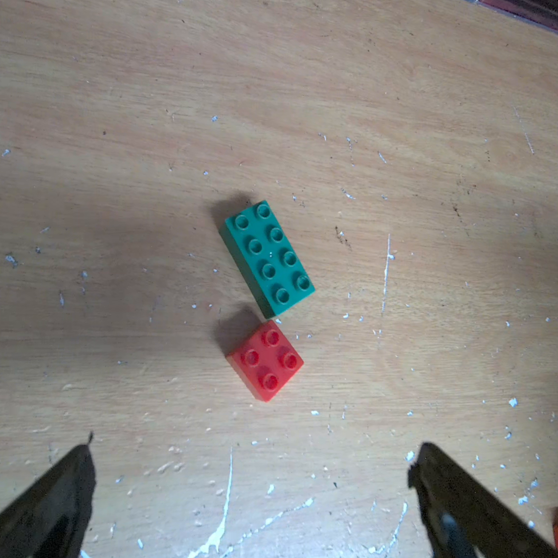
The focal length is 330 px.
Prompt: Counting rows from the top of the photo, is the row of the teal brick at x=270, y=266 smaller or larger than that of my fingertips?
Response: The row number is smaller for the teal brick at x=270, y=266.

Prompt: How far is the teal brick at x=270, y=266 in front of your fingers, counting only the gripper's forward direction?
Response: Still 121mm.

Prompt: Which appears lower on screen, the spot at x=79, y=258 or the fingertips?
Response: In the image, the fingertips appear lower than the spot at x=79, y=258.

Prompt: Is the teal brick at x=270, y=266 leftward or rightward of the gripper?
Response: Right, no doubt.

